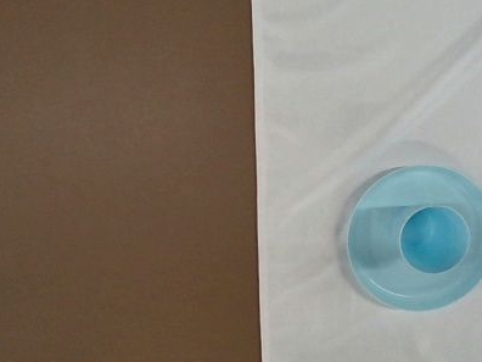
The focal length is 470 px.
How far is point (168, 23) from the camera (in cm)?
56.2
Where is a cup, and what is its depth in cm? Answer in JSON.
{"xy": [435, 238], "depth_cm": 58.3}
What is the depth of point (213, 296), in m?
0.615
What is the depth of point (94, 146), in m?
0.588
